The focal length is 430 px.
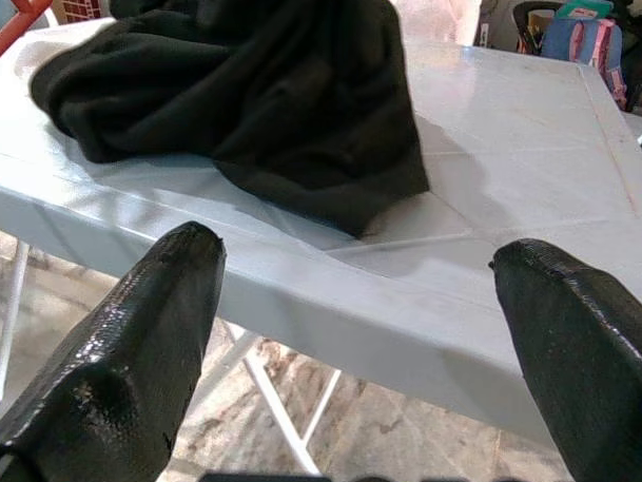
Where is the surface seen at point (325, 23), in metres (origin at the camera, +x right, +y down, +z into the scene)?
(0.002, -0.124, 0.243)

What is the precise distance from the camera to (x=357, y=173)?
0.828ft

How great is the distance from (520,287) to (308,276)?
0.397 feet

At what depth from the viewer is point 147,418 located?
6.4 centimetres

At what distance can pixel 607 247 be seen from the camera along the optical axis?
0.230 m

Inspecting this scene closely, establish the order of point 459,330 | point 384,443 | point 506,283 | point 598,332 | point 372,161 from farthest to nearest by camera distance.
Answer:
point 384,443 > point 372,161 > point 459,330 > point 506,283 > point 598,332

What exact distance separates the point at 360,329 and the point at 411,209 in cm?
8.8

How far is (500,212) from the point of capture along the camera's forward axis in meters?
0.255

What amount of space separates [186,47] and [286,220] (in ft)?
0.445

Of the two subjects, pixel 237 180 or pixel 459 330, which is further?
pixel 237 180

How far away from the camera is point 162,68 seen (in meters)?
0.279

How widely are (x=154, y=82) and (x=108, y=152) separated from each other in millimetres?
57

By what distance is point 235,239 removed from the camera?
22.3 cm

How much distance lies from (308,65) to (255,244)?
10.8 cm

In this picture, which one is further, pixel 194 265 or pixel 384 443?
pixel 384 443

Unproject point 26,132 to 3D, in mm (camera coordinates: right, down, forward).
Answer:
(-221, -82, 323)

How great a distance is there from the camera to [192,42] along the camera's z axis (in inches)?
10.88

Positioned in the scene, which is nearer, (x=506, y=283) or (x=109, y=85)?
(x=506, y=283)

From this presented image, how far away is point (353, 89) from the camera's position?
26.4 cm

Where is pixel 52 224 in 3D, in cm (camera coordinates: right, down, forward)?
(-16.3, -1.0, 26.1)

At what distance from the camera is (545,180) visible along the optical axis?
0.292 meters

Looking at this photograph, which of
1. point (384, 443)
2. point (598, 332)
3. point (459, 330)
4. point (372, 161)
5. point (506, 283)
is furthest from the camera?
point (384, 443)

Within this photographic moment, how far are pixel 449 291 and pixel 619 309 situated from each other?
0.428 feet
